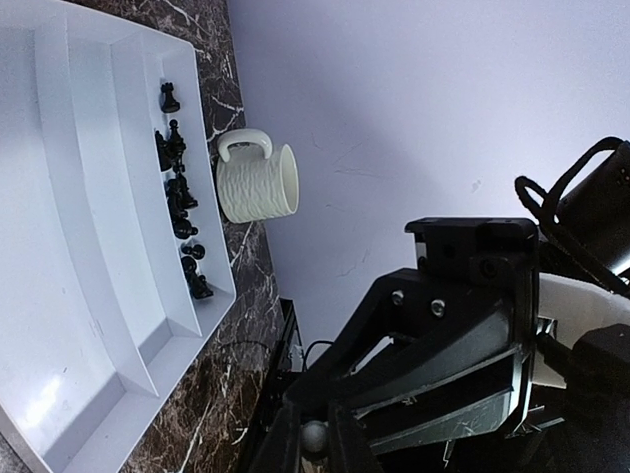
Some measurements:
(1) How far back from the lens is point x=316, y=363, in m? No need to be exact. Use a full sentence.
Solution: The z-distance from the camera to point x=316, y=363 is 0.12 metres.
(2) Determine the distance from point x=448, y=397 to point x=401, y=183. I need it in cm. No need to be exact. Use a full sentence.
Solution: The 3D distance between point x=448, y=397 and point x=401, y=183 comes to 54 centimetres.
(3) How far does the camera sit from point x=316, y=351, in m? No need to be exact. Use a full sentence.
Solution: Along the camera's viewing axis, point x=316, y=351 is 0.77 metres out.
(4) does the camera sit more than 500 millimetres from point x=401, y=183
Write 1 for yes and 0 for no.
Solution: 1
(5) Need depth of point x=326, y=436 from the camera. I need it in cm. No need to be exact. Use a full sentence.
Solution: The camera sees point x=326, y=436 at a depth of 9 centimetres.
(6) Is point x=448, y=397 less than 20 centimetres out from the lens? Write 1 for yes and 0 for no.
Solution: 1
